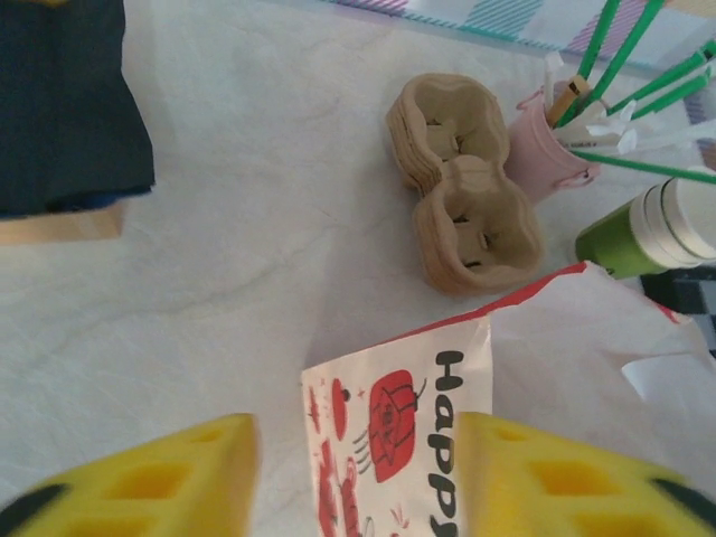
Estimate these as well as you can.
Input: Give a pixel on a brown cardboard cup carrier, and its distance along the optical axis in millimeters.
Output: <464, 185>, 395 mm
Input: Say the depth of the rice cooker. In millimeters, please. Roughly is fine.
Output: No rice cooker in this image
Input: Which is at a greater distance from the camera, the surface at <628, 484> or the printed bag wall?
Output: The printed bag wall
